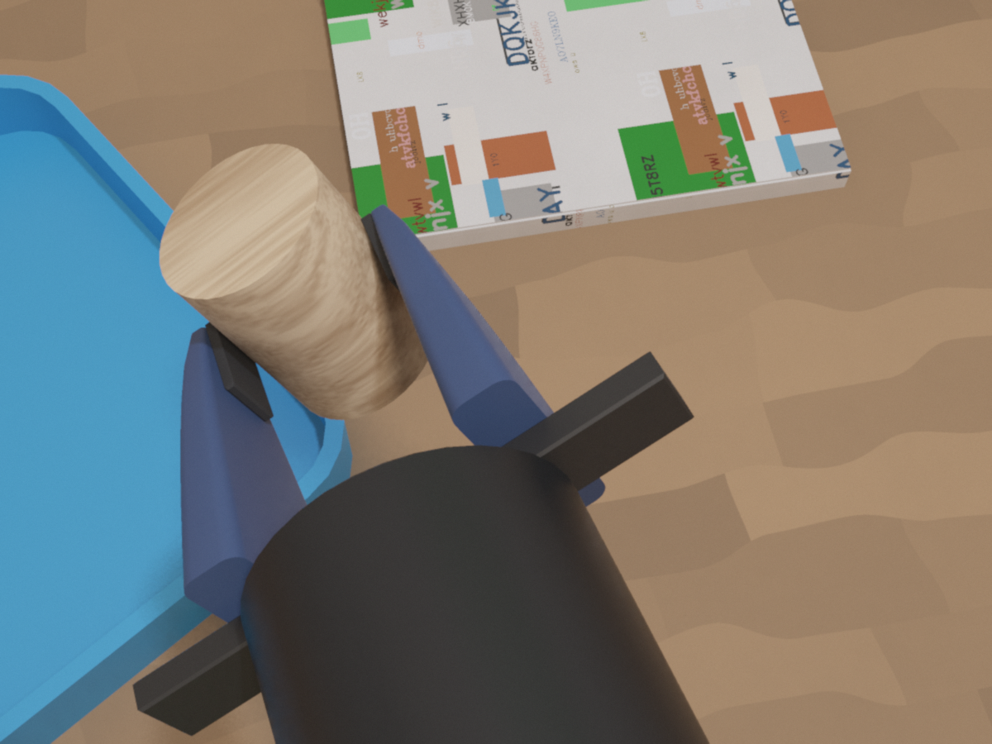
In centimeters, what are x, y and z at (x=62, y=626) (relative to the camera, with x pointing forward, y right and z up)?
(49.4, -16.0, -9.4)

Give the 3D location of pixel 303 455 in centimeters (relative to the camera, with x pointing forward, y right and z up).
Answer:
(52.4, -7.5, -3.3)

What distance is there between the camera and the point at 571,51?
0.598m

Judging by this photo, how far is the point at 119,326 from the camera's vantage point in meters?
0.549

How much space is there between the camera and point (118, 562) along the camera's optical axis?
1.656ft

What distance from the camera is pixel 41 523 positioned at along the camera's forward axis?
1.677 feet

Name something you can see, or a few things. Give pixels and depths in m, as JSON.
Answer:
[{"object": "cylinder", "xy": [293, 281], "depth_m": 0.241}]

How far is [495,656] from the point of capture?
174 mm

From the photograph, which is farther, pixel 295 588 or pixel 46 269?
pixel 46 269

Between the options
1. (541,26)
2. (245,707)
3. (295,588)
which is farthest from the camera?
(541,26)

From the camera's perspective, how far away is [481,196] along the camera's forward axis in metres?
0.565

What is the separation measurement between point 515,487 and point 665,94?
42.0 centimetres

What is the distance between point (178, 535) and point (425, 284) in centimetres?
31.0

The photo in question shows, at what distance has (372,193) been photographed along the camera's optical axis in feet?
1.854

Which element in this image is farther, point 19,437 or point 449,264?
point 449,264

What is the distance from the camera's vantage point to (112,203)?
1.884 ft

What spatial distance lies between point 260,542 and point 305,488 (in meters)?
0.266

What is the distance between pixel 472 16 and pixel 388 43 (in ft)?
0.133
